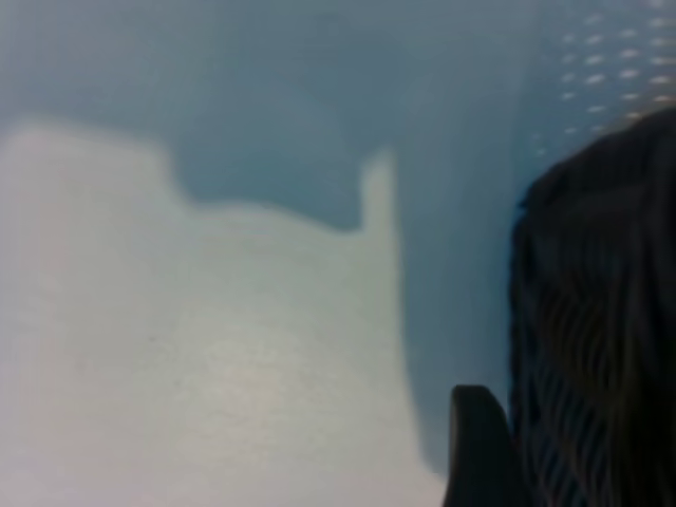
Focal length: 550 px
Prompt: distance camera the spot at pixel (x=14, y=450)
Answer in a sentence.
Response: Its depth is about 16 cm.

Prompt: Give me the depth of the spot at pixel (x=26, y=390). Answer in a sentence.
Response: Its depth is about 15 cm.

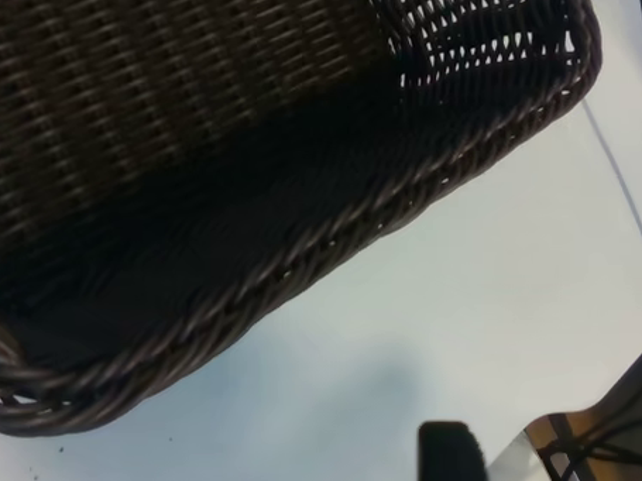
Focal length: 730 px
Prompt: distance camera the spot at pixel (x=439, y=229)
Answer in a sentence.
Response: Its depth is about 27 cm.

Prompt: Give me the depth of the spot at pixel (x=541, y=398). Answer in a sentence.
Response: Its depth is about 30 cm.

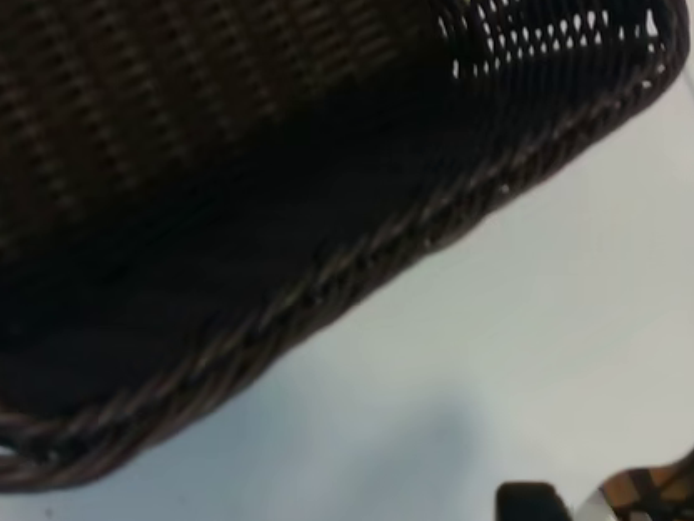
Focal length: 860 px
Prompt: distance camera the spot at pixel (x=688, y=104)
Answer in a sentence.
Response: Its depth is about 33 cm.

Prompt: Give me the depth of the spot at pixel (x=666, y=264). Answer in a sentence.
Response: Its depth is about 31 cm.

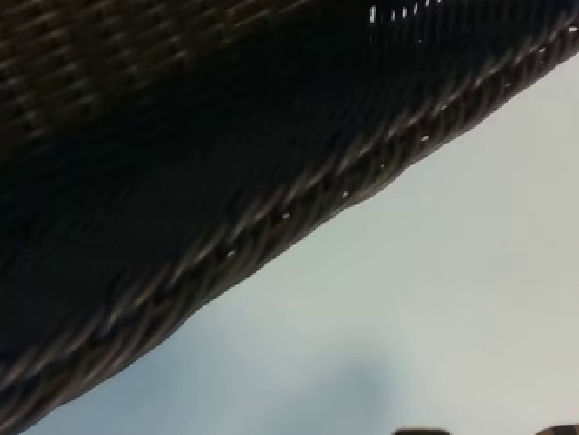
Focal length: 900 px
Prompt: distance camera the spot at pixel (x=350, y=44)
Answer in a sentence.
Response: Its depth is about 24 cm.

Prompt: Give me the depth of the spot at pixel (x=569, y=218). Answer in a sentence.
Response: Its depth is about 31 cm.

